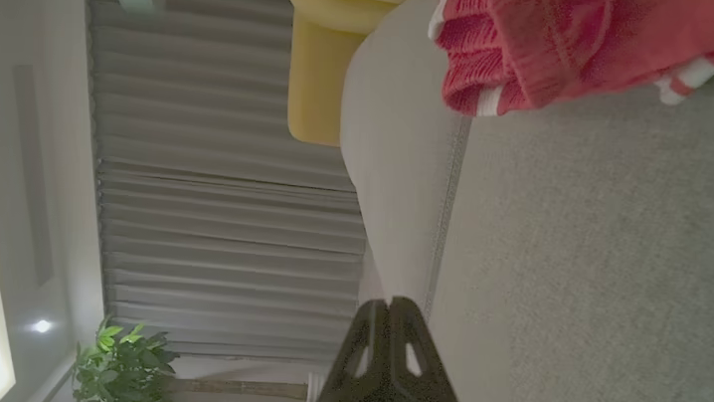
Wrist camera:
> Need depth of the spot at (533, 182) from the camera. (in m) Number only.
0.25
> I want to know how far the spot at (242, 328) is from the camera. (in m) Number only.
4.14
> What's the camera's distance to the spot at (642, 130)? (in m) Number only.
0.18
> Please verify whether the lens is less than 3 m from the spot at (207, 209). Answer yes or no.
no
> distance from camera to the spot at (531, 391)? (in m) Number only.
0.22
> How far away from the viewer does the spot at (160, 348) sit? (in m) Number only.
3.32
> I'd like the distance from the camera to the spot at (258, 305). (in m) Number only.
4.10
